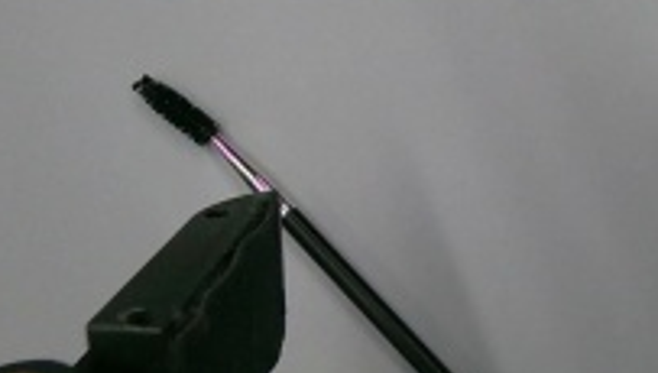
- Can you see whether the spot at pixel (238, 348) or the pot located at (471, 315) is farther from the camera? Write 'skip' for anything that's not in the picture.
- skip
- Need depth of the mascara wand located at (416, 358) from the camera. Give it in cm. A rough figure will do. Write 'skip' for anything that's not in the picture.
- About 16 centimeters
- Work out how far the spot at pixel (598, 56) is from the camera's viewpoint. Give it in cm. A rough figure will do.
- About 19 centimeters
